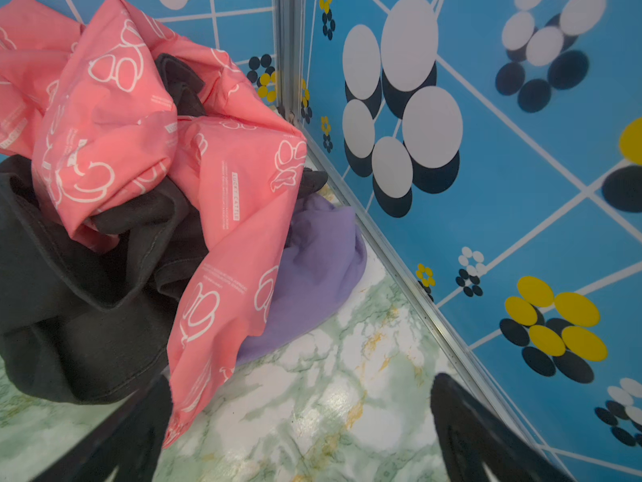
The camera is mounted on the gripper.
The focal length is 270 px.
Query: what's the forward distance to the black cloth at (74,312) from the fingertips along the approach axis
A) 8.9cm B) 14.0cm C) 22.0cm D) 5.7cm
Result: B
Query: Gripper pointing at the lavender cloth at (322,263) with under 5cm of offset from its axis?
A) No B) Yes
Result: A
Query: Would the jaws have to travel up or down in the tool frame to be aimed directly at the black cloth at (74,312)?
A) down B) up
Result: A
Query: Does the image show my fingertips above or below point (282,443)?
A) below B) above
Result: B
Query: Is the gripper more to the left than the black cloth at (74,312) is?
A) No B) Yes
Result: A
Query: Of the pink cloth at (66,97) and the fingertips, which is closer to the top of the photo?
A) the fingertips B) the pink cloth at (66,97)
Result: B
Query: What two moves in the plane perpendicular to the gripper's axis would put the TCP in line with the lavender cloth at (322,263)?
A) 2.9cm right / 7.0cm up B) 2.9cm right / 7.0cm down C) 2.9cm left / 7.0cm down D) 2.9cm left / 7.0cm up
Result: B
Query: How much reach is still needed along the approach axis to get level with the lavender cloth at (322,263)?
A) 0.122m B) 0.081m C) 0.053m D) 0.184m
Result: D
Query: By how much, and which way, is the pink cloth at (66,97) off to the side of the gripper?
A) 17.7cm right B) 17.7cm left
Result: B
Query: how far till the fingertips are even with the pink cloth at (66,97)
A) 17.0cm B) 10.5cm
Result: A
